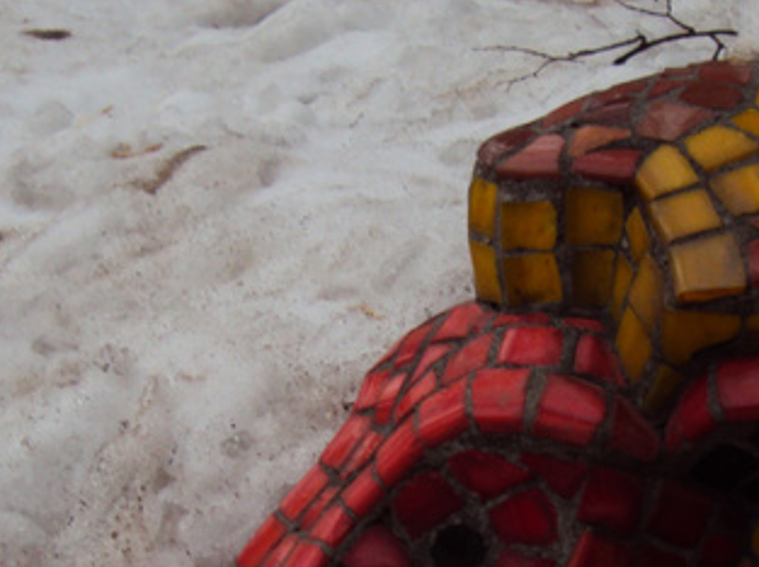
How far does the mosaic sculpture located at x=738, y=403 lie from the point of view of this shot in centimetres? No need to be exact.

97

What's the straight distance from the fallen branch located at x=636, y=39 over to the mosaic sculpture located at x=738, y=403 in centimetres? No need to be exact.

77

